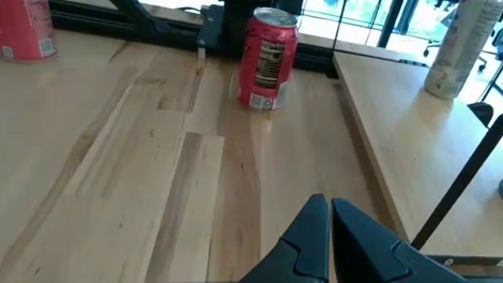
For a two-finger grasp, how wide is the red can near (x=272, y=25)? Give it in inches. Just the number.

2.4

The red can near (x=272, y=25), length end to end? Give it in inches. Just the number.

5.1

If I'm looking through this camera, how far away is the red can near (x=272, y=25)? Give it in inches. Just the number.

15.7

